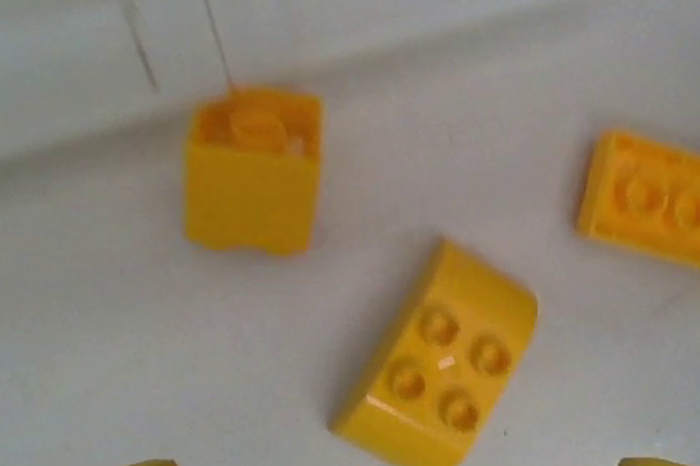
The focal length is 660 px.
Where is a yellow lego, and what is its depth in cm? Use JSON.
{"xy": [426, 396], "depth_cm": 16.9}
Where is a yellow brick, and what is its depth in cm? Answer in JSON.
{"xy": [255, 141], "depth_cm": 15.9}
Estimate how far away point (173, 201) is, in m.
0.18
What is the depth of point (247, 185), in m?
0.16
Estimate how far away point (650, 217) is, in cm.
19.0
